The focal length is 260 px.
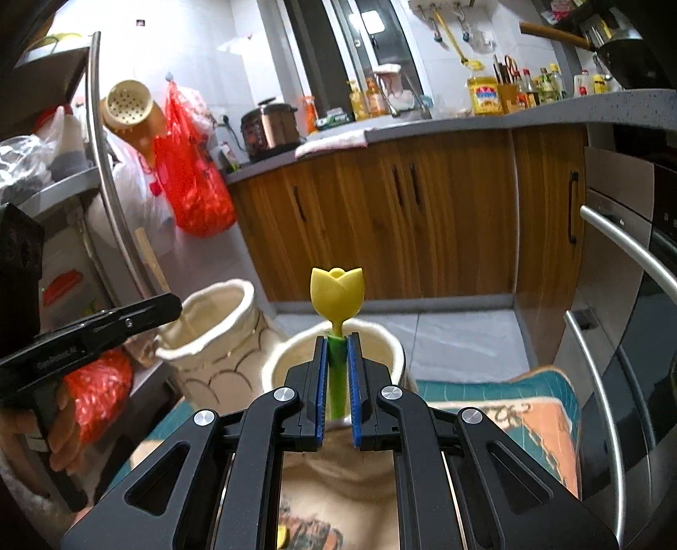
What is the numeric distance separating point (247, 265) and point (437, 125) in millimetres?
1049

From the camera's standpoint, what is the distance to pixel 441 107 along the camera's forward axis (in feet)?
3.382

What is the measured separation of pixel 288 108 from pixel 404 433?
1.311 meters

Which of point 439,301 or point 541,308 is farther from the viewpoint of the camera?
point 439,301

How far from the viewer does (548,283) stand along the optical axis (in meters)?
0.547

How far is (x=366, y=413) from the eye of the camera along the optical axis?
0.243 feet

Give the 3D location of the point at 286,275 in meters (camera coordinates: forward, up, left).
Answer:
(1.254, 0.022, 0.257)

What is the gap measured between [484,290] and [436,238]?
0.315 metres

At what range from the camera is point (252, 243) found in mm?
1219

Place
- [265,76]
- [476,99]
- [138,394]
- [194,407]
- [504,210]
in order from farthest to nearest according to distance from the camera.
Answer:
[265,76] > [476,99] > [504,210] > [138,394] > [194,407]

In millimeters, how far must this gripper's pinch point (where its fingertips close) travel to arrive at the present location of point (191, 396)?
103

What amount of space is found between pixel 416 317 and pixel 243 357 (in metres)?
1.075

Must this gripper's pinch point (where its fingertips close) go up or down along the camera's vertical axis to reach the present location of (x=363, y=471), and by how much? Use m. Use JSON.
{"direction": "down", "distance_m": 0.073}

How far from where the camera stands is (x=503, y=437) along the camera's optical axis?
0.176 feet

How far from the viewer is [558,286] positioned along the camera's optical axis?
47.7 centimetres

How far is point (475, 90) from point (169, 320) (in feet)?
4.498

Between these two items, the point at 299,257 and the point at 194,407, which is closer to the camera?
the point at 194,407

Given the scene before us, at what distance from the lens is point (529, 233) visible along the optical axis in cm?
67.0

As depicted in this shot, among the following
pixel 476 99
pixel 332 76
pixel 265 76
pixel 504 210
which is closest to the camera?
pixel 504 210

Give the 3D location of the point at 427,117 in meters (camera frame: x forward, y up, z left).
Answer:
(1.040, 0.791, -0.434)

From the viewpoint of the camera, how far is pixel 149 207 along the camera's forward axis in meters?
0.592

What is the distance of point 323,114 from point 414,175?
959 millimetres

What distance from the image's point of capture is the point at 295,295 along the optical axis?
1.308 m

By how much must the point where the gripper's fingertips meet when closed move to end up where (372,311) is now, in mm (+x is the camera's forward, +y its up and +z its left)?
(1081, -113, -158)

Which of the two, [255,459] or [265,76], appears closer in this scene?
[255,459]

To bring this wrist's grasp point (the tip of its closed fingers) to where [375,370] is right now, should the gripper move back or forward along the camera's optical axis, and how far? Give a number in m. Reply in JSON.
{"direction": "back", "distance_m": 0.032}

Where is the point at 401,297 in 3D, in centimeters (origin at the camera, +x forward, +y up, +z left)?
(111.5, -7.8, -27.4)
